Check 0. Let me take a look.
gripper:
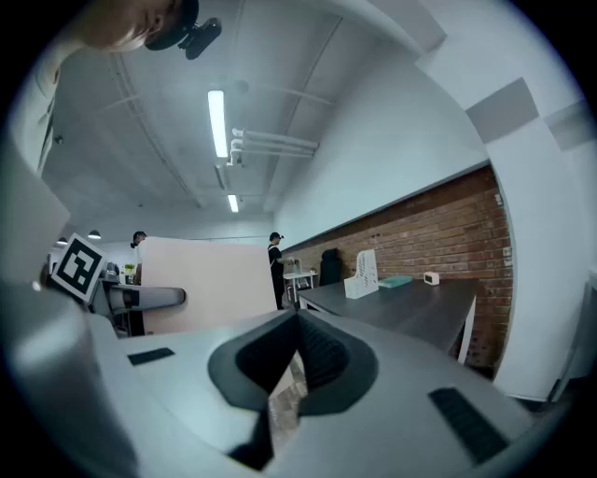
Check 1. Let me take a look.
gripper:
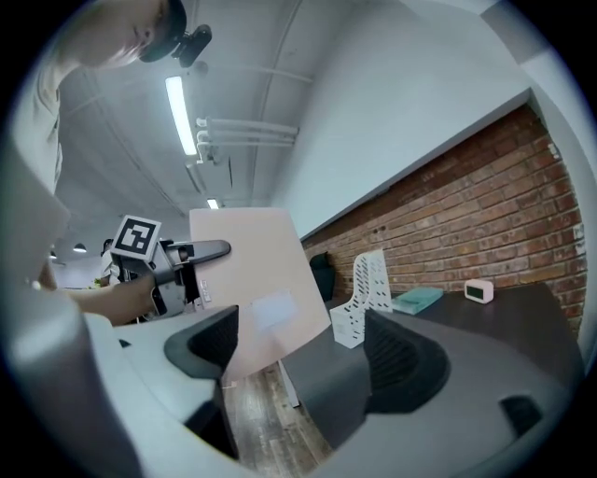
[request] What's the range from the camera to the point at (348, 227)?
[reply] ~48.5 in
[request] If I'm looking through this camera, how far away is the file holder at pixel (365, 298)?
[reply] ~18.1 in
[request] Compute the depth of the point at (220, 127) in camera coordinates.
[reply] ~57.7 in
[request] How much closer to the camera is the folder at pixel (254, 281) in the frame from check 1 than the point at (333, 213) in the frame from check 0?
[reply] 63.5 in
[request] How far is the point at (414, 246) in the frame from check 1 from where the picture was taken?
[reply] ~27.3 in
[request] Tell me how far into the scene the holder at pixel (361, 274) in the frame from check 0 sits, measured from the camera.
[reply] ~35.0 in
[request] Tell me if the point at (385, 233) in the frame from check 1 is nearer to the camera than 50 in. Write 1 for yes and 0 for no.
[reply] 1
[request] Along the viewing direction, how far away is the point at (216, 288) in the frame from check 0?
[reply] ~8.6 in
